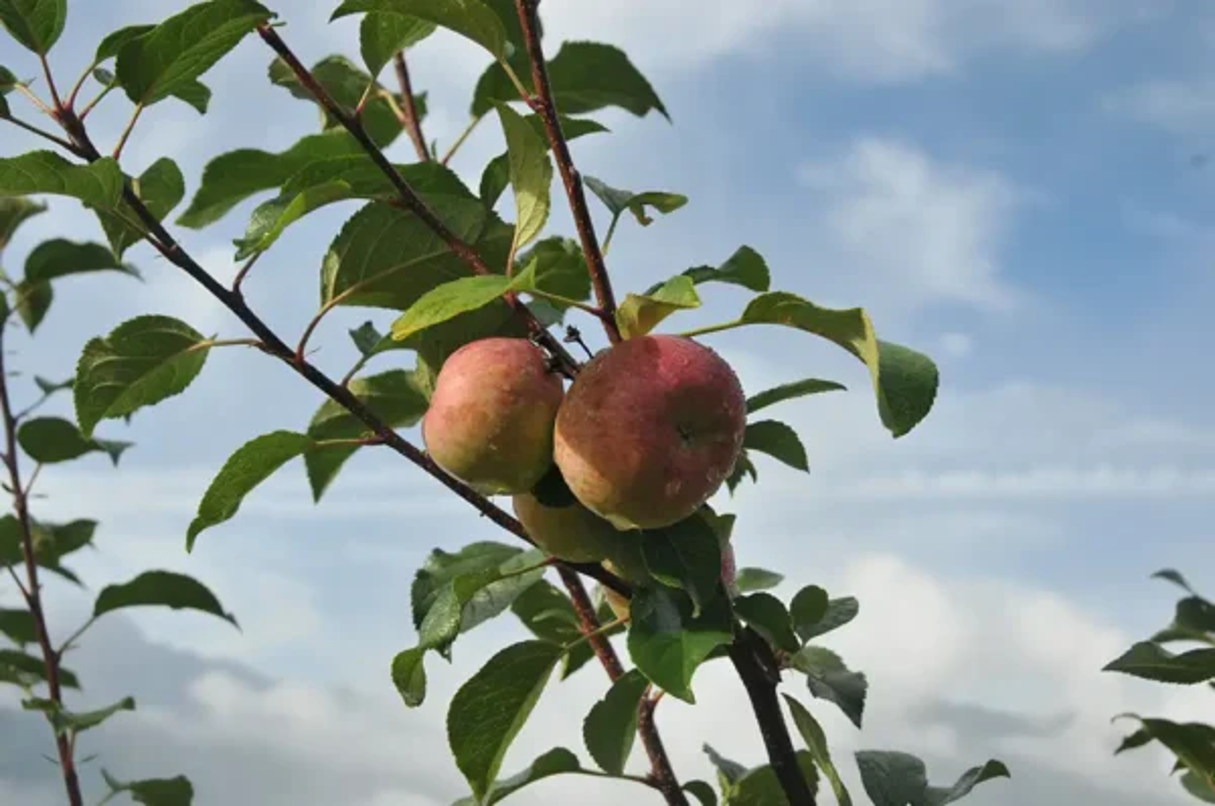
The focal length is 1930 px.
### how far between the green leaf at (x=859, y=339) and the thin twig at (x=410, y=108)
Round it. Don't use digits.
Thirty-nine centimetres.

### If you measured from the camera, would the thin twig at (x=410, y=108) or the spot at pixel (x=644, y=476) be closer?
The spot at pixel (x=644, y=476).

### distance from camera to the serrated leaf at (x=258, y=175)? Round it. Don't use digits.
Eighty-one centimetres.

### Estimate the camera's range to the green leaf at (x=859, y=339). Round it. Don't use digits.
Sixty-five centimetres.

### Say the depth of the red apple at (x=651, y=430). Round it. Don't use digits.
Sixty-nine centimetres.

